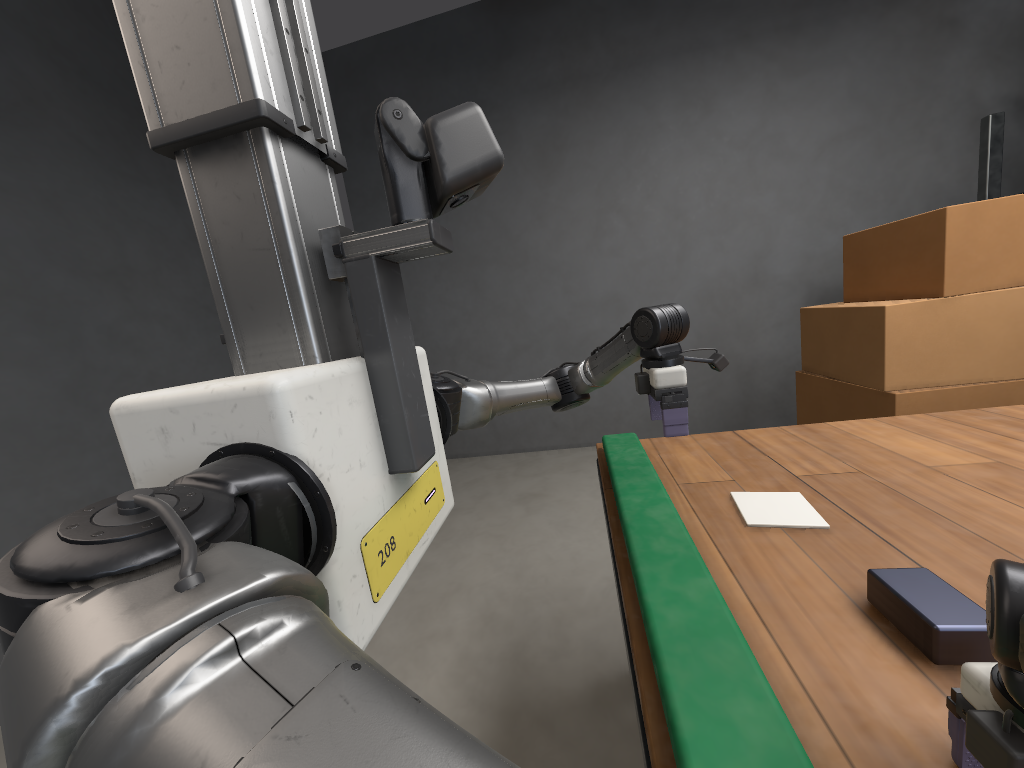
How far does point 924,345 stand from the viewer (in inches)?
58.52

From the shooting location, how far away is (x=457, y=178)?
363 millimetres

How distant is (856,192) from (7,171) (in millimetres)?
5564

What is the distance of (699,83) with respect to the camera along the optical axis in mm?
2954

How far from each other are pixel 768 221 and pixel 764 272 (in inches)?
16.06

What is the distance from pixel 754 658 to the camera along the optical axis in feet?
1.33

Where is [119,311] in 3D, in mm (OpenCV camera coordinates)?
(-2579, -476, 2415)

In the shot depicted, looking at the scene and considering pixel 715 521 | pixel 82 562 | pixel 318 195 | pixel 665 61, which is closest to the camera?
pixel 82 562

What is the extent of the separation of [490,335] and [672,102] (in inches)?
96.52

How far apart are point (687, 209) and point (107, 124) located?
168.41 inches

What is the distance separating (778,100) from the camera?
289.1 cm

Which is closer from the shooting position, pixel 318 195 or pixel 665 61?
pixel 318 195

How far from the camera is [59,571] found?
17.4 cm

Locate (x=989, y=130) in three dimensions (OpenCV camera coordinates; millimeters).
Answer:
(2907, -1543, 2238)

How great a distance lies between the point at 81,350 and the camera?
2.21 meters

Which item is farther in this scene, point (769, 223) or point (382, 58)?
point (382, 58)

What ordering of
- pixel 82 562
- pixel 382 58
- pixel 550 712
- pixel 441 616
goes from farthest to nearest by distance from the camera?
pixel 382 58
pixel 441 616
pixel 550 712
pixel 82 562

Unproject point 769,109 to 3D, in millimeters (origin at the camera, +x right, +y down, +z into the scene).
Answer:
(2039, -2173, 2911)

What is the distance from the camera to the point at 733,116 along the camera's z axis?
2957 mm

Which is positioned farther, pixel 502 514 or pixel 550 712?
pixel 502 514

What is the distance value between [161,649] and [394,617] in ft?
6.44

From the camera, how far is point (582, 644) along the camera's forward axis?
1.47 m

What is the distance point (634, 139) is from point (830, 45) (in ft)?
4.91
